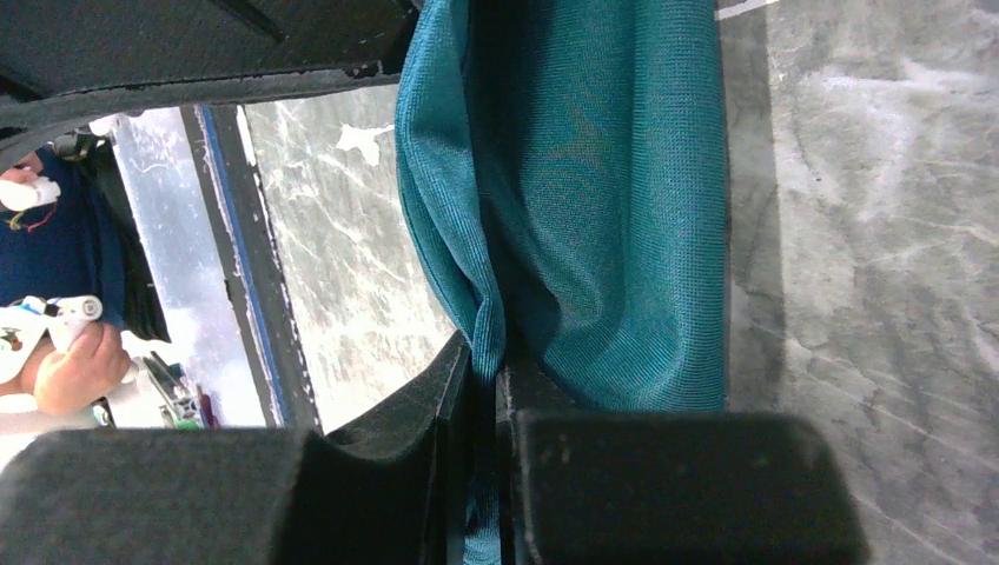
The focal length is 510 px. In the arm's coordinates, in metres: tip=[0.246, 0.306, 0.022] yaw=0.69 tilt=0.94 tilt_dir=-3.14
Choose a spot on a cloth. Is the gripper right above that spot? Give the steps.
Cloth: pixel (560, 111)
Where the gripper would land: (515, 333)
Offset right in the picture: about 0.021 m
Offset up in the picture: about 0.065 m
Picture right, in the arm's axes = (cos(yaw), sin(yaw)) = (cos(0.69), sin(0.69)) = (0.771, 0.637)
Picture up, in the arm's axes = (-sin(yaw), cos(yaw)) = (-0.637, 0.771)
Move = offset right * picture right + offset up * picture up = 0.021 * (0.771, 0.637) + 0.065 * (-0.637, 0.771) = (-0.025, 0.063) m
New position = tip + move = (0.246, 0.306) + (-0.025, 0.063) = (0.221, 0.369) m
Length of the move = sqrt((-0.025)^2 + 0.063^2) = 0.068 m
Lined up (within 0.02 m)? 0.068 >= 0.02, so no
